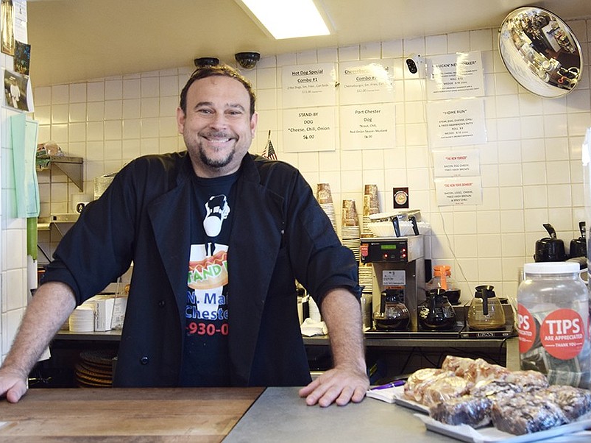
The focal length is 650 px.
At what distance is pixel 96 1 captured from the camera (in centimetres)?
294

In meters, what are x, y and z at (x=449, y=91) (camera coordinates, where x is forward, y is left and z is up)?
(3.48, -0.83, 0.70)

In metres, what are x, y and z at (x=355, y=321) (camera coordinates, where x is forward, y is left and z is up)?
(1.58, -0.14, -0.24)

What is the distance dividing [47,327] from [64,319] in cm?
6

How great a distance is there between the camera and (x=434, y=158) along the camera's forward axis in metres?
3.50

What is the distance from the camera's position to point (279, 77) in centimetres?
377

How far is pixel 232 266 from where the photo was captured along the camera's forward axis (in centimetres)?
176

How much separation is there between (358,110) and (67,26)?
5.10ft

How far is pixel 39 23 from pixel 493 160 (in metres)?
2.38

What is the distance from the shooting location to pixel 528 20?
3.08m

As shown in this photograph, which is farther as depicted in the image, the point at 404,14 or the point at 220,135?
the point at 404,14

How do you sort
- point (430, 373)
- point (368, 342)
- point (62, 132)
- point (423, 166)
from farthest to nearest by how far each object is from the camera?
1. point (62, 132)
2. point (423, 166)
3. point (368, 342)
4. point (430, 373)

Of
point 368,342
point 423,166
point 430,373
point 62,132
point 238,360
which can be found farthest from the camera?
point 62,132

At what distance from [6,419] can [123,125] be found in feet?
9.86

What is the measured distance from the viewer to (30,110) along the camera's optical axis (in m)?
2.27

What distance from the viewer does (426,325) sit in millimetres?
2987

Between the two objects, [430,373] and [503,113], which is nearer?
[430,373]

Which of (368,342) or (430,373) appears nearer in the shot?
(430,373)

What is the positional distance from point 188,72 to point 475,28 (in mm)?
1692

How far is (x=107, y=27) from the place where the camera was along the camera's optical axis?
3284mm

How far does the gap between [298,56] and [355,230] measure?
3.50 ft

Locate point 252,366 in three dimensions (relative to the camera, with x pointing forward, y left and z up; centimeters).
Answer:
(177, 11, -39)

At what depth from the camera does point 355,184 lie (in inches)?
142
